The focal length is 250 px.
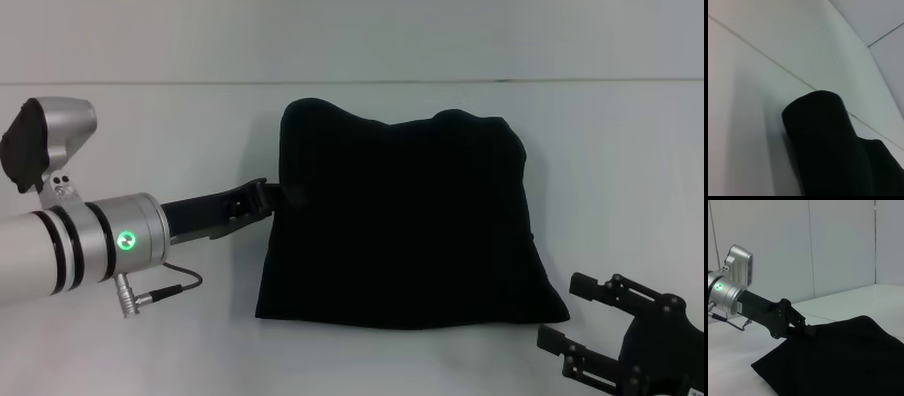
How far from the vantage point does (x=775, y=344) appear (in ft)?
1.854

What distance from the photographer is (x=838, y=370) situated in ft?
1.359

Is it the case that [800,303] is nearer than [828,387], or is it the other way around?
[828,387]

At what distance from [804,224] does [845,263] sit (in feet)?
0.916

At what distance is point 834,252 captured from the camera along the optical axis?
1.081 meters

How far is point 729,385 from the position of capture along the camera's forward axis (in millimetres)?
405

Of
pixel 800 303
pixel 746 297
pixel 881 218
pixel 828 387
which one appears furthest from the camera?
pixel 881 218

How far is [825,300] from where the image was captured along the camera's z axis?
0.993m

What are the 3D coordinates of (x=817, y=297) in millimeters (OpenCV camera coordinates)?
(48, -3, 1063)

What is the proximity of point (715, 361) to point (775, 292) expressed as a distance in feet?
1.523

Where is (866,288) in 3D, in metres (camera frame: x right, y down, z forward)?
(0.283, -0.043, 1.169)

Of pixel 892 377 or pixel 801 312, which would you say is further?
pixel 801 312

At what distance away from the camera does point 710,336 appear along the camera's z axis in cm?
66.3

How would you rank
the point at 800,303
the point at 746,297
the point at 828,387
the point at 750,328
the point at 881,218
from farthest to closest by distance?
the point at 881,218, the point at 800,303, the point at 750,328, the point at 746,297, the point at 828,387

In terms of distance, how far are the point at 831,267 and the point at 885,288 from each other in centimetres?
27.3

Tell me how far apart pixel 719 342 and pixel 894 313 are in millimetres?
500

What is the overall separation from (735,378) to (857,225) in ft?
3.038

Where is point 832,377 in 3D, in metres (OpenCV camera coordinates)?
(0.042, 0.127, 0.398)

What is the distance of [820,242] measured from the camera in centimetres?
103.1

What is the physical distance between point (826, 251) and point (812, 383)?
2.467 feet

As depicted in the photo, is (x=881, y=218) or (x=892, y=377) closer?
(x=892, y=377)

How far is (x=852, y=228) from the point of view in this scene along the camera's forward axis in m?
1.127

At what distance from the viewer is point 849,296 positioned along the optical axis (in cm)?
102.6
